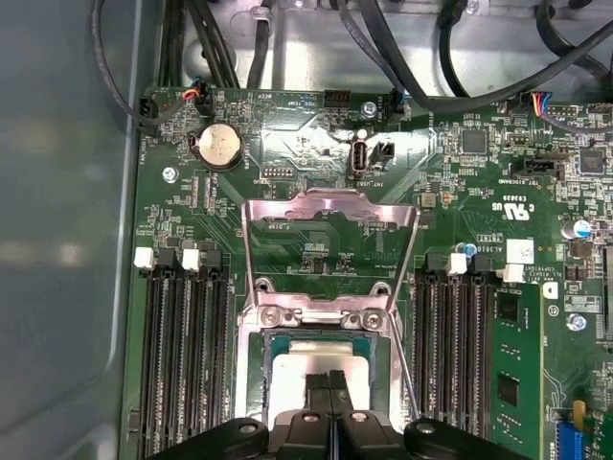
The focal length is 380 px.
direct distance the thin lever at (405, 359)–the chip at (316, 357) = 1.7 in
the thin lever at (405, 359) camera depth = 6.8 in
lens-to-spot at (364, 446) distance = 3.6 in
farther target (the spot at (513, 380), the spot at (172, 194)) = the spot at (172, 194)
